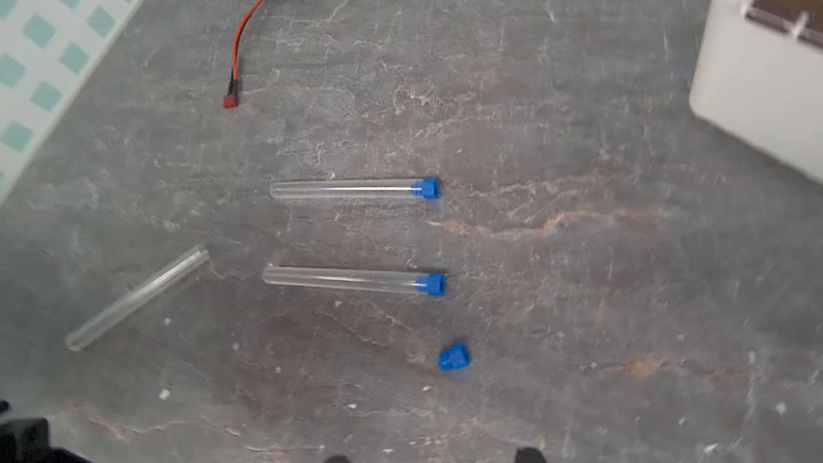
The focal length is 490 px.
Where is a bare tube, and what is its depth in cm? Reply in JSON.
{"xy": [198, 256], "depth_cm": 45.7}
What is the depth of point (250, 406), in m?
0.389
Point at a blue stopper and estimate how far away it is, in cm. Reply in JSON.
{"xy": [454, 359], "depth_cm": 34.6}
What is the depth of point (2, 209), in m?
0.565
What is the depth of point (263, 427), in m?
0.379
